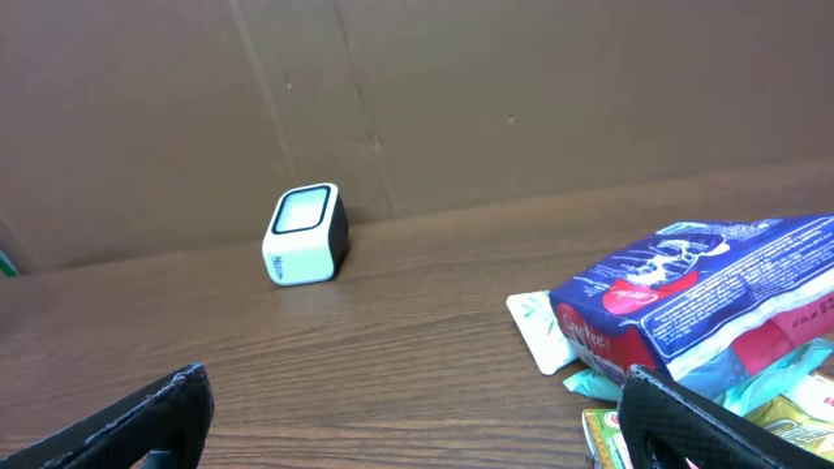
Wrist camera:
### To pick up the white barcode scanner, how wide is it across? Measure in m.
0.113

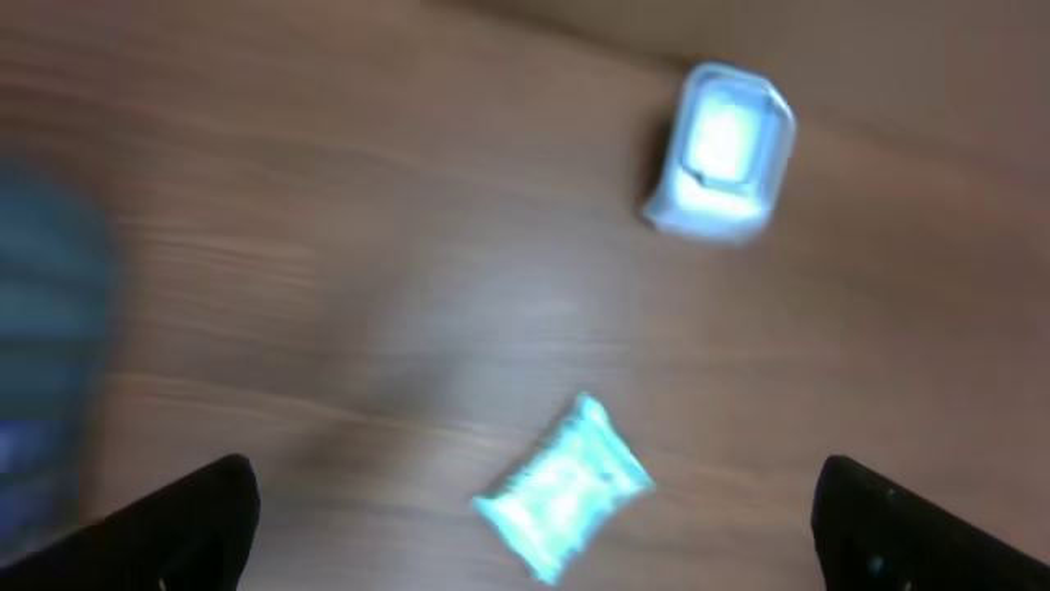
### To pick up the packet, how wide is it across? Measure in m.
0.084

